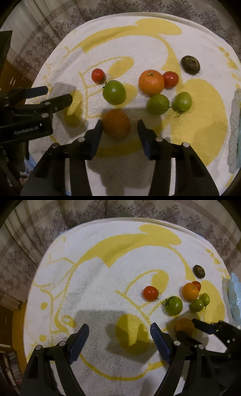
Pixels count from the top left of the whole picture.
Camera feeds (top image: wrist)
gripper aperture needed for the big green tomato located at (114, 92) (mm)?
Roughly 34 mm.
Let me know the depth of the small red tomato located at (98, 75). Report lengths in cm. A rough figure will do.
Roughly 15 cm.
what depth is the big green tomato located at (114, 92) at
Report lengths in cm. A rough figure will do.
Roughly 13 cm.
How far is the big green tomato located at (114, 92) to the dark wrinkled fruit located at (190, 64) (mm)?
Roughly 141 mm.
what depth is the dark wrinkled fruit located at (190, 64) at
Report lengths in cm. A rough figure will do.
Roughly 12 cm.
